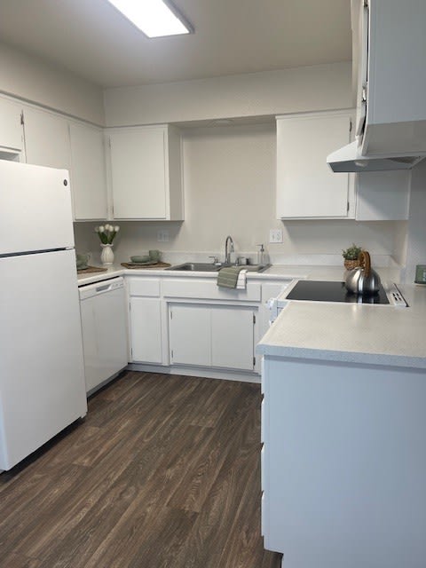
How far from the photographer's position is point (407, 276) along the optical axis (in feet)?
8.38

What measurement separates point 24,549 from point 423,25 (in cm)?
230

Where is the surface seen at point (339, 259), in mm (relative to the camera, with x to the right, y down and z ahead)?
(1066, -206, 3580)

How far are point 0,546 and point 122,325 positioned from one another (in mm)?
1893

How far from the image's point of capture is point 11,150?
2.73m

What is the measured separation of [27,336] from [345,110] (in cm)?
269

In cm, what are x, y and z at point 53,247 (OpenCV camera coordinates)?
(-91, -21, 244)

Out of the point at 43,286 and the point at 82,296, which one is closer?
the point at 43,286

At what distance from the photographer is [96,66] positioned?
3.11m

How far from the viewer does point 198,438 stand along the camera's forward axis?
101 inches

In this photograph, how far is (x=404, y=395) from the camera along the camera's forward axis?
1.33m

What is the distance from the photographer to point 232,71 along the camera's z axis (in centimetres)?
327

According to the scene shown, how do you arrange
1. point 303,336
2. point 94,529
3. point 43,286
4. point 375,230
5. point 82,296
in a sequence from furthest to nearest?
point 375,230 > point 82,296 > point 43,286 > point 94,529 > point 303,336

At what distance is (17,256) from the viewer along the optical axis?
2.19 metres

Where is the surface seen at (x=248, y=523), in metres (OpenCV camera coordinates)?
(0.16, 1.04, 1.84)

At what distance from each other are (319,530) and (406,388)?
1.99 ft

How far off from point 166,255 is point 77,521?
2.54 metres

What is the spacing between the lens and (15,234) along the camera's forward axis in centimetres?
216

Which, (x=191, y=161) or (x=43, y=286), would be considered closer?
(x=43, y=286)

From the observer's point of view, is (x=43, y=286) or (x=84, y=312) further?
(x=84, y=312)

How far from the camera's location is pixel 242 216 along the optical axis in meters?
3.82

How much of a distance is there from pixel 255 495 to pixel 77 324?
57.6 inches

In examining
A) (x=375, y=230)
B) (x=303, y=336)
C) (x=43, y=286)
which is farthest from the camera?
(x=375, y=230)
